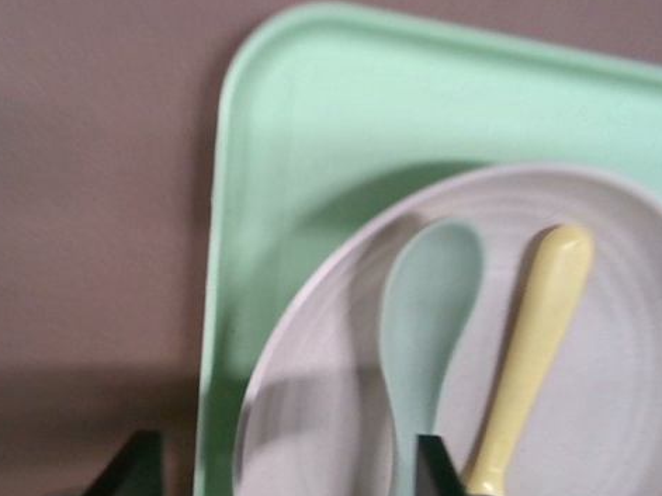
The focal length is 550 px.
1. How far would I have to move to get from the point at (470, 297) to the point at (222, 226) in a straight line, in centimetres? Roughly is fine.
9 cm
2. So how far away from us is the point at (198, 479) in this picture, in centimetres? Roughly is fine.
18 cm
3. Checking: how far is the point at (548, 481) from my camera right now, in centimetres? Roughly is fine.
23 cm
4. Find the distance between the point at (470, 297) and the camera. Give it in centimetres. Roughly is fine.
19 cm
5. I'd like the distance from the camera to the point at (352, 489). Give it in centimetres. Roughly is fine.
19 cm
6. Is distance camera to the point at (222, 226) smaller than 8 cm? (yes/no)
No
